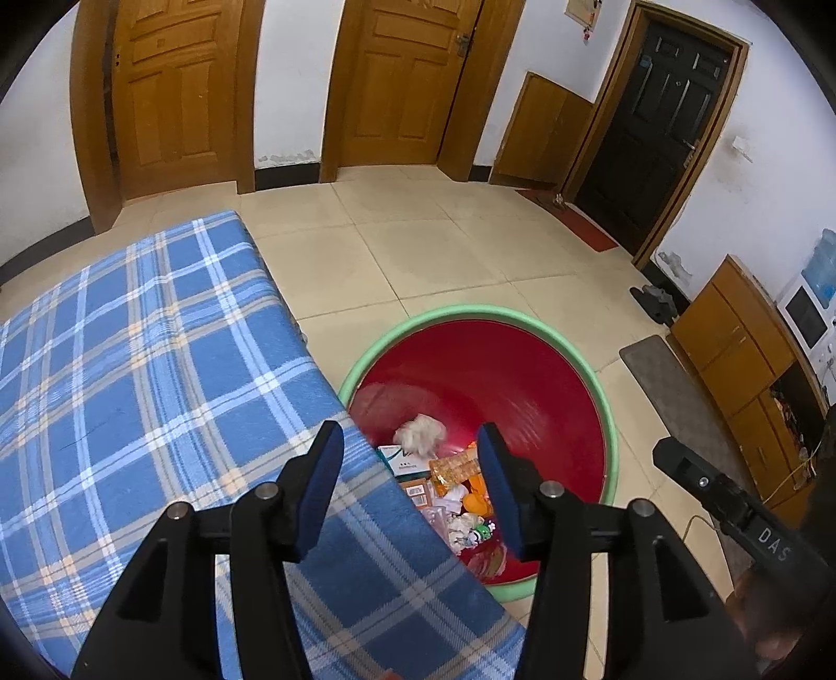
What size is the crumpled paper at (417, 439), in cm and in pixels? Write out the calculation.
Physical span ≈ 5.9 cm
Edge pixels: (410, 456), (429, 416)
Span in pixels = sqrt((429 - 410)^2 + (456 - 416)^2) = 44 px
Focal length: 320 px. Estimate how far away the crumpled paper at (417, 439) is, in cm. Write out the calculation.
Distance from the camera = focal length * physical span / span in pixels = 320 * 5.9 / 44 = 42.9 cm
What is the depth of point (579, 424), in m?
0.274
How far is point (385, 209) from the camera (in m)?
1.448
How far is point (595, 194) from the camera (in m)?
2.047
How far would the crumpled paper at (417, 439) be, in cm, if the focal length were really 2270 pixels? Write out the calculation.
Distance from the camera = focal length * physical span / span in pixels = 2270 * 5.9 / 44 = 304.4 cm
